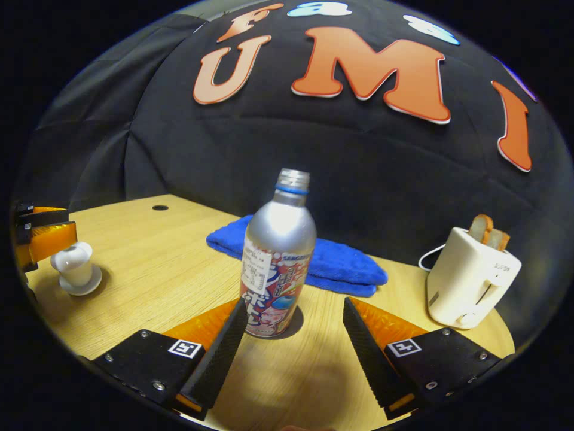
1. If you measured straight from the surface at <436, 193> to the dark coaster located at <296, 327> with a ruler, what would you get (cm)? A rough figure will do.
Straight line: 37 cm.
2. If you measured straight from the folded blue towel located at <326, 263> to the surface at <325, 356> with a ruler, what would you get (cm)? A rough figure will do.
Straight line: 19 cm.
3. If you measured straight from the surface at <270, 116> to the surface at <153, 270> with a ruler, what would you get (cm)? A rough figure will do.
Straight line: 41 cm.
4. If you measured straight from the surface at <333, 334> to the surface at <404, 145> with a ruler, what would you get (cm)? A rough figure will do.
Straight line: 37 cm.
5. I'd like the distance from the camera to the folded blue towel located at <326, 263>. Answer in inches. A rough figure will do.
Somewhere near 13 in.
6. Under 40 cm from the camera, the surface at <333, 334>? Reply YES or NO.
YES.
